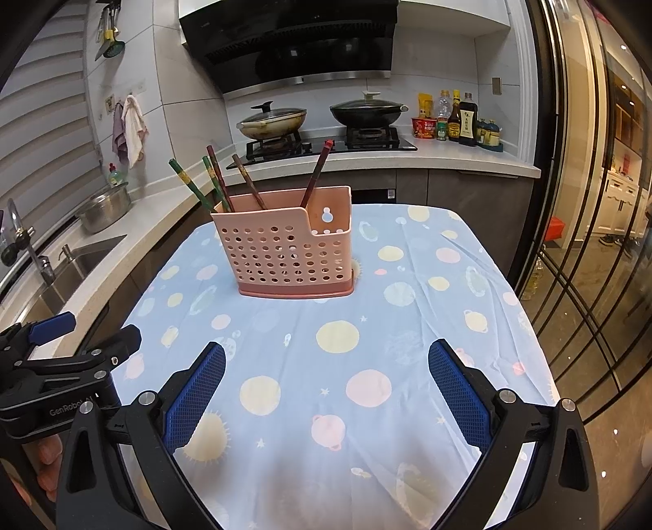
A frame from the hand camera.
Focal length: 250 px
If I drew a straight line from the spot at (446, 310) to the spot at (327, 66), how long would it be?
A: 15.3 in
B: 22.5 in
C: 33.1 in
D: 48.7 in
D

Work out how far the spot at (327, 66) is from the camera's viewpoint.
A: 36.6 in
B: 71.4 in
A

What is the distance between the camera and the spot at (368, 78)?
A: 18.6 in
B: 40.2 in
B

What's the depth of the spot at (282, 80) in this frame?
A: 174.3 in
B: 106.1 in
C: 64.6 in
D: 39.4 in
D

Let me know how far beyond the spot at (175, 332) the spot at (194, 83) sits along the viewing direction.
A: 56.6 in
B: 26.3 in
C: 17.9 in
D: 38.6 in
C

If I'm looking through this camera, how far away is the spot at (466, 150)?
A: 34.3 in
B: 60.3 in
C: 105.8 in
A

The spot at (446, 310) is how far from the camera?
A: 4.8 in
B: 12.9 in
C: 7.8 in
B

